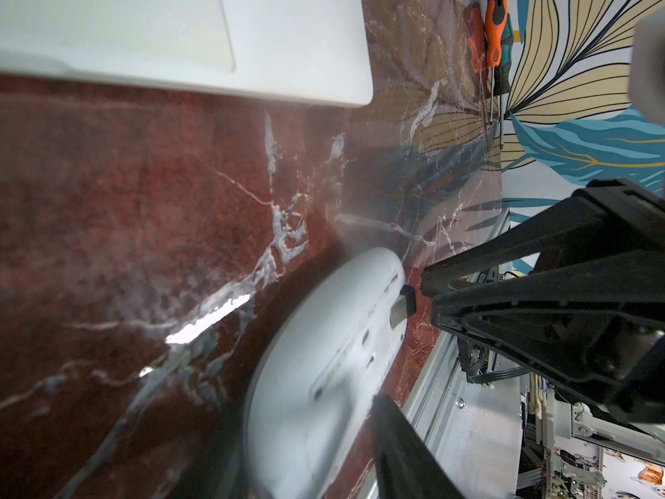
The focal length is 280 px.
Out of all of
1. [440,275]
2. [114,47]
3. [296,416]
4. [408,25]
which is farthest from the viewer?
[408,25]

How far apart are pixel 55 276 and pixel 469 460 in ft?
1.356

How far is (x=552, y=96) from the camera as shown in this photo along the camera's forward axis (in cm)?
51.4

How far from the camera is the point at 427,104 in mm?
235

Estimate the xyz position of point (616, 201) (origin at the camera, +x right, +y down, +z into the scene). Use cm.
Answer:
(12.8, -2.1, 13.7)

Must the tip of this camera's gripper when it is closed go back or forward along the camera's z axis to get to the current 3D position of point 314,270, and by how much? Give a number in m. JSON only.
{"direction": "forward", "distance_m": 0.030}

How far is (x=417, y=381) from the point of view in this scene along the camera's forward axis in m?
0.222

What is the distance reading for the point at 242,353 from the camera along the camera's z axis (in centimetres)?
9.5

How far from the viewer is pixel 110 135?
6.4cm

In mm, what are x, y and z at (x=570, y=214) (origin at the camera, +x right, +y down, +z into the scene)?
(109, -15, 137)

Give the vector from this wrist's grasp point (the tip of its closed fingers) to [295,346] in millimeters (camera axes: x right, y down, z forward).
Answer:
(-4, -22, -9)

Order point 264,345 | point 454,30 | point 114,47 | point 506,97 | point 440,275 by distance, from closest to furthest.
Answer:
point 114,47 < point 264,345 < point 440,275 < point 454,30 < point 506,97

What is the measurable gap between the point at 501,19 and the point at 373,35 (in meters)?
0.356

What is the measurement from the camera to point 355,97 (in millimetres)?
130

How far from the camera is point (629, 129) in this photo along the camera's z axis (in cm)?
48.0

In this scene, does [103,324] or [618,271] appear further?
[618,271]

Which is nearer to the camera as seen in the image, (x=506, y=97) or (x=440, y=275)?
(x=440, y=275)

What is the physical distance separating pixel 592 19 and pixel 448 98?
387 millimetres

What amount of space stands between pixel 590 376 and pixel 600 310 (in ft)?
0.109

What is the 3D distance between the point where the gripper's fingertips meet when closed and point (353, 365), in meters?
0.019

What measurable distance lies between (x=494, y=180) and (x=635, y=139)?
218 millimetres

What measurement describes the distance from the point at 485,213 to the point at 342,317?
0.398 metres

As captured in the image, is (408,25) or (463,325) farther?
(408,25)

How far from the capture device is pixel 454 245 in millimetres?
300

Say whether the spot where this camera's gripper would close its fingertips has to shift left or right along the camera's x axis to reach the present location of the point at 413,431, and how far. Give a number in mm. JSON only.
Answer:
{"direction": "right", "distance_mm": 29}

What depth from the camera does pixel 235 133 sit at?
92mm

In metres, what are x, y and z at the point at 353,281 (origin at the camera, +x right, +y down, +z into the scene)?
(0.008, 0.012, 0.112)
